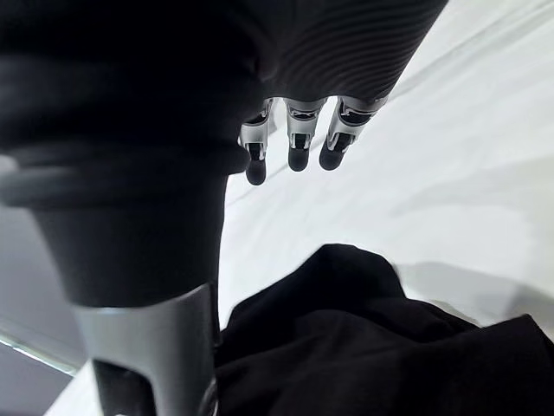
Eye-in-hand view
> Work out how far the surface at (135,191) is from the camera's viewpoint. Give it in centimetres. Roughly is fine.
Roughly 5 cm
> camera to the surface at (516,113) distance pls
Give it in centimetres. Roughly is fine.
Roughly 16 cm
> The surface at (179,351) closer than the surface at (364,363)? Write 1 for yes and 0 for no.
1
